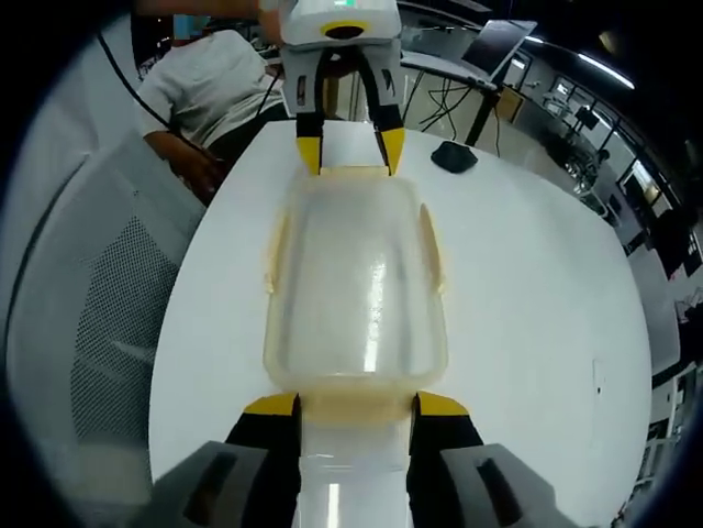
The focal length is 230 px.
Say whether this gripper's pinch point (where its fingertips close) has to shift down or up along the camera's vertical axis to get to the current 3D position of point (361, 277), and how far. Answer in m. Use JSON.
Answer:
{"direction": "up", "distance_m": 0.058}

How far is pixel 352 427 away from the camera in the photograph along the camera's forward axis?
6.26 inches

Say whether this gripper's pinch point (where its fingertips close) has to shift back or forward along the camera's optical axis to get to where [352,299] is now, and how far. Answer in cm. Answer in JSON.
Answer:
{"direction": "forward", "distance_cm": 4.6}

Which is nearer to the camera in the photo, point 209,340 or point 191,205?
point 209,340

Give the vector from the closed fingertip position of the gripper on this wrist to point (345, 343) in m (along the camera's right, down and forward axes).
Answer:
(-0.017, -0.012, 0.028)

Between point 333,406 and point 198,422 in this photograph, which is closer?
point 333,406

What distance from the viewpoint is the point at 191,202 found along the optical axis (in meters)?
0.23

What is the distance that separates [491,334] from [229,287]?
269mm

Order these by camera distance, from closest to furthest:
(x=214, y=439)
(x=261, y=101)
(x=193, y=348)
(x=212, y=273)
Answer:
(x=214, y=439) → (x=193, y=348) → (x=212, y=273) → (x=261, y=101)

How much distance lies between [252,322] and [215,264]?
0.08 metres

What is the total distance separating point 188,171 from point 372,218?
52.7 cm

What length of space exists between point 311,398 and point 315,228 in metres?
0.15

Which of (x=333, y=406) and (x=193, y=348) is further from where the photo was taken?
(x=193, y=348)

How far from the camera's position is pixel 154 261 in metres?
0.20

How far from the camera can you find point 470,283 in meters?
0.23

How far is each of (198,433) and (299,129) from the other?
27.9 centimetres

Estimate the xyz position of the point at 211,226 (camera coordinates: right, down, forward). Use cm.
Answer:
(-17.0, -6.6, 23.5)

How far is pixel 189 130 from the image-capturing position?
1.682 ft

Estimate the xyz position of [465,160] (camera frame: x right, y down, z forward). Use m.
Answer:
(0.186, -0.201, 0.315)

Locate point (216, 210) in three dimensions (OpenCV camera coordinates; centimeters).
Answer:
(-17.2, -8.9, 24.7)

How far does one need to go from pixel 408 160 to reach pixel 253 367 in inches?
13.79

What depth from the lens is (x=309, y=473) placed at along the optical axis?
0.449 ft

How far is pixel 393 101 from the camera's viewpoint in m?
0.15

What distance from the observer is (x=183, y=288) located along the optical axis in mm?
197

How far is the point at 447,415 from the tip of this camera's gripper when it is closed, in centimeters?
5.6

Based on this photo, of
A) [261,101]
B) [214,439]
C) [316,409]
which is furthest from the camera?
[261,101]

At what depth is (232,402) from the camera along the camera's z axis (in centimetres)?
15.7
